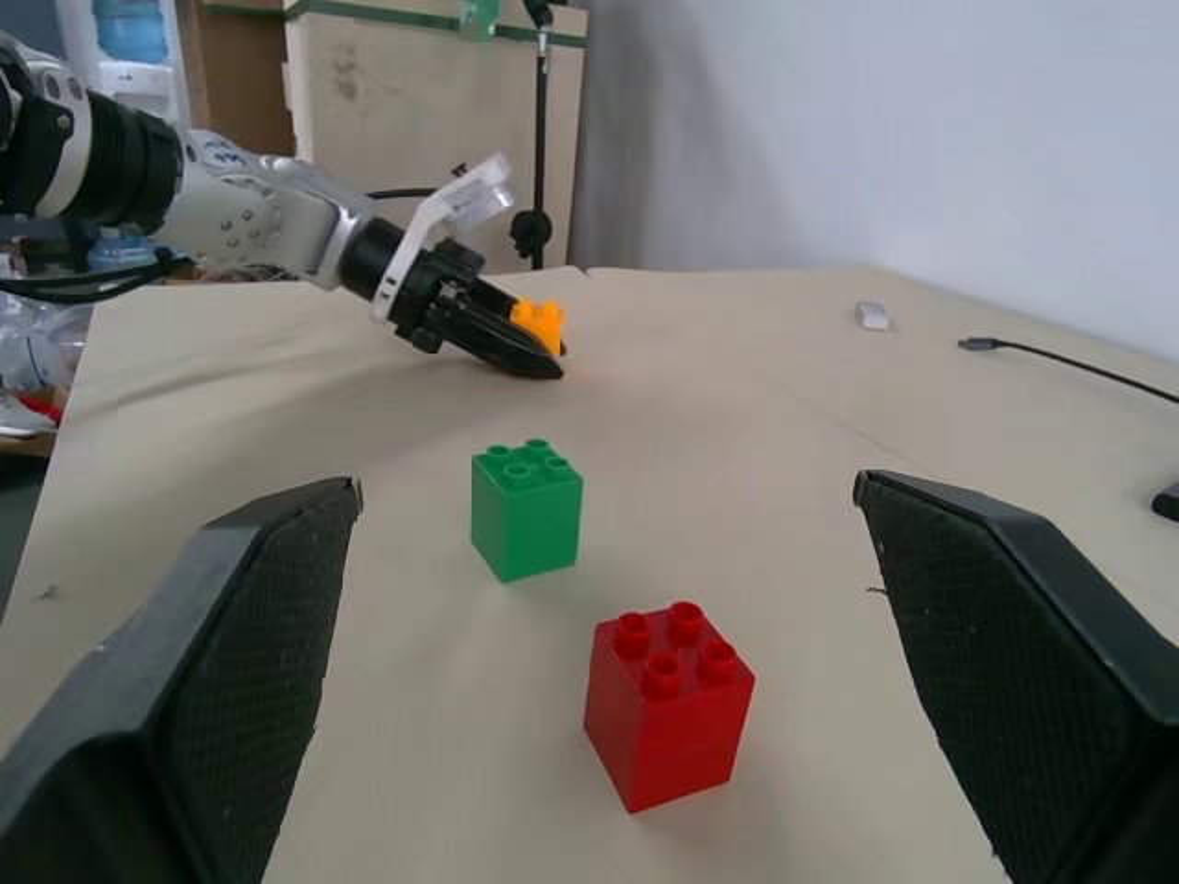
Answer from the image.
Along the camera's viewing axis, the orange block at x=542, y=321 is 45.5 centimeters out.
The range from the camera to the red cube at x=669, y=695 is 17.0 centimeters.
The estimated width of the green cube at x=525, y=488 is 4.0 centimeters.
